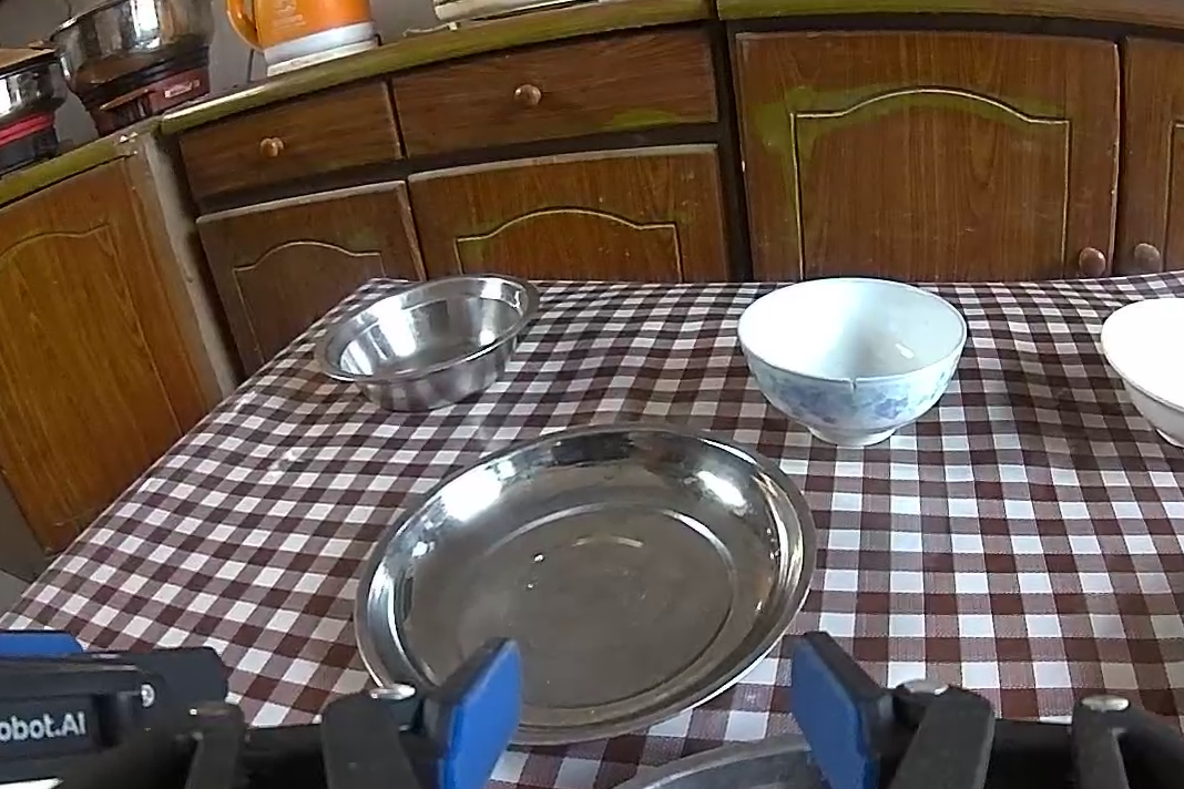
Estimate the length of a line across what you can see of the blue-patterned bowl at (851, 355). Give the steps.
Actual span ≈ 11.1 cm
Edges: (746, 362), (958, 362)
Span in the image = 958 − 746 = 212 px
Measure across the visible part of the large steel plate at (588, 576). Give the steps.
Actual span ≈ 20.6 cm
Edges: (370, 670), (804, 500)
Span in the image = √((804 − 370)² + (670 − 500)²) = 466 px
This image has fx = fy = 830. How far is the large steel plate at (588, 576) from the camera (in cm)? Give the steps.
Depth = focal length × actual span ÷ span in the image = 830 × 20.6 ÷ 466 = 36.7 cm
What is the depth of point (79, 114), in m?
1.139
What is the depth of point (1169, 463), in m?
0.404
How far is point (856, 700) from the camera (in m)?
0.098
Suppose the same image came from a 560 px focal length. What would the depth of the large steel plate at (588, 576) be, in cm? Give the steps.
Depth = focal length × actual span ÷ span in the image = 560 × 20.6 ÷ 466 = 24.8 cm
